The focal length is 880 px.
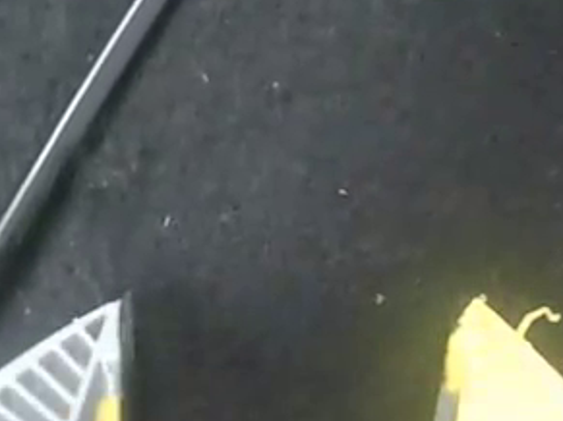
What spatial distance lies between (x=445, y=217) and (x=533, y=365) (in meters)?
0.035

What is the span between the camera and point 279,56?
13.6 cm

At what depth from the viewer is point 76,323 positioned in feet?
0.383

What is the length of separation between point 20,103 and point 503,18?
0.078m

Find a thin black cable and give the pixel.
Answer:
[124,43]

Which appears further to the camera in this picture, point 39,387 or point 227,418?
point 227,418

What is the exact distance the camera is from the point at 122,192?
128 millimetres

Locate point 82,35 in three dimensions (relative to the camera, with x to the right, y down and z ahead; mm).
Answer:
(-29, -26, 127)

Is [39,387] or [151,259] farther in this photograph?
[151,259]

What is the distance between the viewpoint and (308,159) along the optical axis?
5.37 inches

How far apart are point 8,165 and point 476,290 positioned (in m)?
0.075

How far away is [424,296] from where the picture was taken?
0.461ft

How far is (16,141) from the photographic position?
0.406 ft

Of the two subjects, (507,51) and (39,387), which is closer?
(39,387)

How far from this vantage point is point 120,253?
0.128 metres

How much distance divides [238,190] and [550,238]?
0.171 ft

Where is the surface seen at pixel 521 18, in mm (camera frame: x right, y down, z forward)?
(39, -31, 147)

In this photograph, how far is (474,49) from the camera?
145 mm
